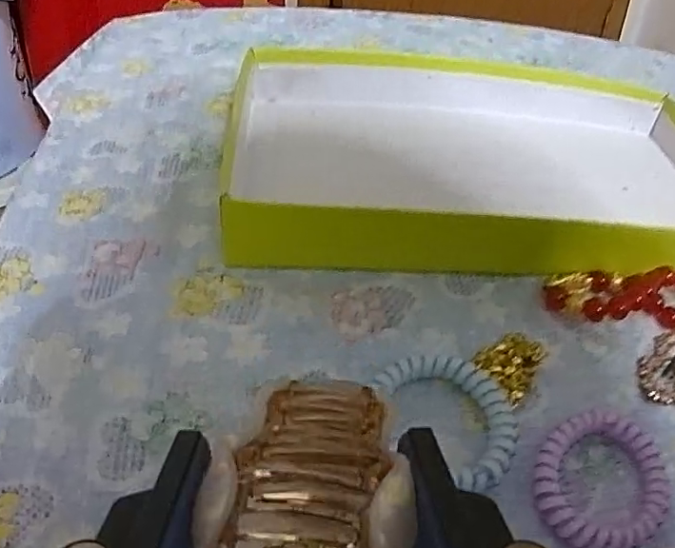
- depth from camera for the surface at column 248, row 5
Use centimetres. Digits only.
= 82.7
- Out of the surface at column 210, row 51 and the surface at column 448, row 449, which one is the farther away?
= surface at column 210, row 51
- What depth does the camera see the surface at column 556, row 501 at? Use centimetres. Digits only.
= 16.4
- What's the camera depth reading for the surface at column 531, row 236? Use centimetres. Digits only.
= 23.5
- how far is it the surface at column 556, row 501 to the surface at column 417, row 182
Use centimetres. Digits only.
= 17.2
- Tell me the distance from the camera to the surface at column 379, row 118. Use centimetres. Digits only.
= 33.4
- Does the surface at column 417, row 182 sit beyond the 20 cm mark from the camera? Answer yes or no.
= Yes.
